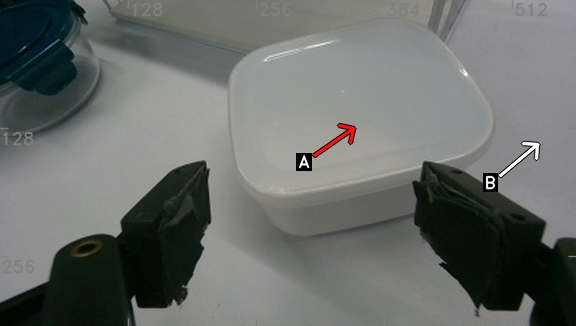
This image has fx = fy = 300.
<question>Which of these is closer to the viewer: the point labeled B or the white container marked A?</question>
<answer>white container marked A</answer>
